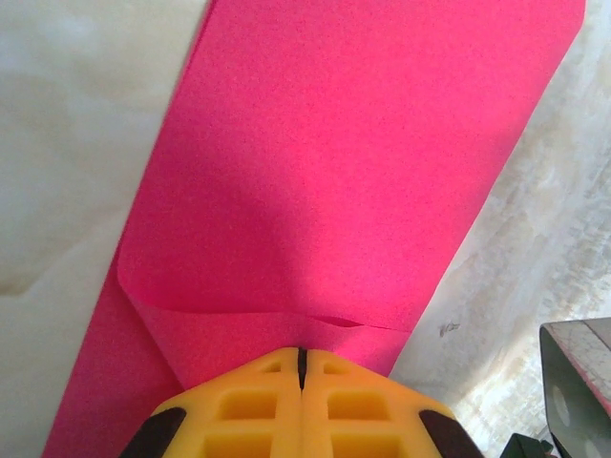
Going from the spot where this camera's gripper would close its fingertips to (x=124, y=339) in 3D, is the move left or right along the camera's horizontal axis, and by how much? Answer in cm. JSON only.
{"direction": "left", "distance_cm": 3.1}

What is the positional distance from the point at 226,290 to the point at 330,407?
1.18 inches

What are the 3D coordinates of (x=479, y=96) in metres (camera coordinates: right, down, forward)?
(0.050, -0.037, 0.103)

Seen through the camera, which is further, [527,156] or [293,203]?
[527,156]

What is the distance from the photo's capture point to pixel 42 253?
0.052 metres

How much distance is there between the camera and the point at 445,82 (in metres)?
0.091

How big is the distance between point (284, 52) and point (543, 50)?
98mm

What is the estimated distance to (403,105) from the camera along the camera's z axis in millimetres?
85

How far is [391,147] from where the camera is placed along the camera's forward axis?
8.8 centimetres

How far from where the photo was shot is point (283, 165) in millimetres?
71

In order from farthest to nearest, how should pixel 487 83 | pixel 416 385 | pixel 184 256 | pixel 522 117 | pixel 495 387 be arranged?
pixel 495 387
pixel 416 385
pixel 522 117
pixel 487 83
pixel 184 256

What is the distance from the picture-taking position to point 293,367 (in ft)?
0.261

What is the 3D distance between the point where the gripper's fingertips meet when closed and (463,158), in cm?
7.4

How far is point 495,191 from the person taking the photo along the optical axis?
130 mm

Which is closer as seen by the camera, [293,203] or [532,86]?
[293,203]

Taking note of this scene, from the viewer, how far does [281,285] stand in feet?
0.270

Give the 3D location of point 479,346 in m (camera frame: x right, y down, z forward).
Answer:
(0.085, 0.054, 0.175)

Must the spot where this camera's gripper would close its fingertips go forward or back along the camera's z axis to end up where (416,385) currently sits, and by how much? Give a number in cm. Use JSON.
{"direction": "forward", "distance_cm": 5.3}

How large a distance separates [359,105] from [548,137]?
0.343 feet

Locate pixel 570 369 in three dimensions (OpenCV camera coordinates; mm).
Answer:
(63, 32, 87)

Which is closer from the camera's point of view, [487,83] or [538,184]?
[487,83]

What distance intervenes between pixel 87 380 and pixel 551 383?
4.40 inches

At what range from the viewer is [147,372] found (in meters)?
0.070

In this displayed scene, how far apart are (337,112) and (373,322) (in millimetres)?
63

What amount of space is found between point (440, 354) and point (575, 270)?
0.147 metres

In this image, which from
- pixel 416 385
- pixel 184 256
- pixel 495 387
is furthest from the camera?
pixel 495 387

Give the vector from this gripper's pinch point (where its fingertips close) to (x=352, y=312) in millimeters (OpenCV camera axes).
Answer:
(14, -13, 8)
